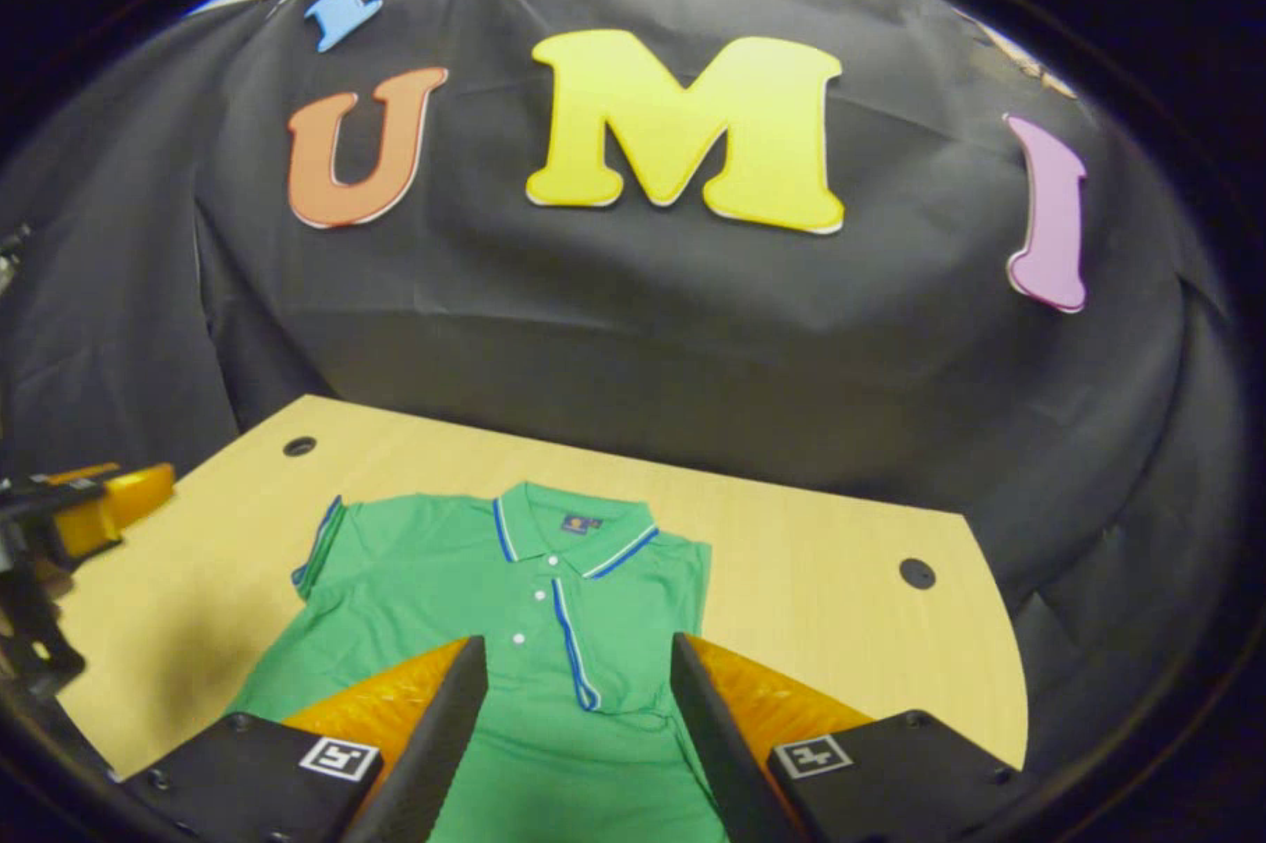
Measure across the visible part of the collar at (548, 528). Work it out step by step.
Physical size ≈ 16.1 cm
Opposite edges: (494, 519), (642, 546)
Apparent size = √((642 − 494)² + (546 − 519)²) = 150 px
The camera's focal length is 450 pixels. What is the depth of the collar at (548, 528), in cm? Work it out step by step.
Distance from the camera = focal length × physical size / apparent size = 450 × 16.1 / 150 = 48.3 cm
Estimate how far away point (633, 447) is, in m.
0.611
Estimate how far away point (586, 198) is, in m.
0.442
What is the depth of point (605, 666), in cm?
31.9
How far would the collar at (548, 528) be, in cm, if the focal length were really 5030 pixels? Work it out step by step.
Distance from the camera = focal length × physical size / apparent size = 5030 × 16.1 / 150 = 539.9 cm
